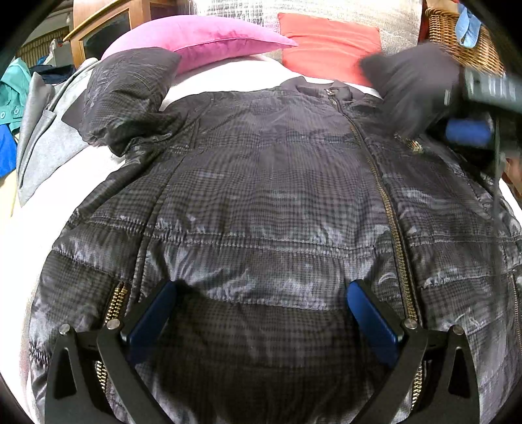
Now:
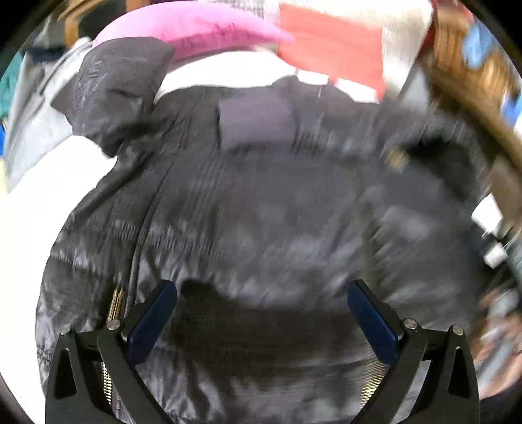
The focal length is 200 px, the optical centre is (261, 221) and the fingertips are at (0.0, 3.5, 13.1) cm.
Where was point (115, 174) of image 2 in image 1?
[122, 170]
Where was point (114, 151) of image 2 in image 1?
[122, 150]
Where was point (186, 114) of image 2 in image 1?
[195, 117]
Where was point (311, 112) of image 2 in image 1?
[323, 104]
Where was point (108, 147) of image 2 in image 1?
[115, 145]
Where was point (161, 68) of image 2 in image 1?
[167, 75]
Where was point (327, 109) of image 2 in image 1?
[340, 100]
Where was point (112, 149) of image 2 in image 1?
[120, 147]
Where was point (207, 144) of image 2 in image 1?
[218, 140]
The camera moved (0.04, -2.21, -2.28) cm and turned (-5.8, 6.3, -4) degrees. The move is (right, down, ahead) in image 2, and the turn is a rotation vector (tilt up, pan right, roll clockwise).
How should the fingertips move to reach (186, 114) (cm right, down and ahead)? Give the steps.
Match in image 1: (195, 117)
Lens distortion: significant, but it mostly cancels in the depth
Without the rotation = (195, 117) rotated by (5.8, -6.3, 4) degrees = (174, 79)
Disparity in y = 79 - 114 = -35 px
Pixels from centre = 79 - 221 = -142 px
Depth = (focal length * move down - pixels from centre * move ahead) / disparity = (200 * (-2.21) - (-142) * (-2.28)) / (-35) = (-442 - 323.76) / (-35) = -765.76 / (-35) = 21.9 cm
Right of the camera: about -9.7 cm
Down from the camera: about -14.0 cm
From the fingertips = (right, down, depth) - fingertips = (-9.7, -14.0, 21.9) - (0.0, 3.5, 13.1) = (-9.7, -17.5, 8.8) cm
If I closed now, would that point be between the fingertips? no
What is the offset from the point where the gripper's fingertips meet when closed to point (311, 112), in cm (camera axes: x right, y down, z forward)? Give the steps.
Match in image 1: (323, 104)
Lens distortion: too large to triangulate
Depth by eye: about 24.8 cm
Right of the camera: about 7.2 cm
Down from the camera: about -15.6 cm
From the fingertips = (right, down, depth) - fingertips = (7.2, -15.6, 24.8) - (0.0, 3.5, 13.1) = (7.2, -19.1, 11.7) cm
If I closed now, would that point be between the fingertips? no
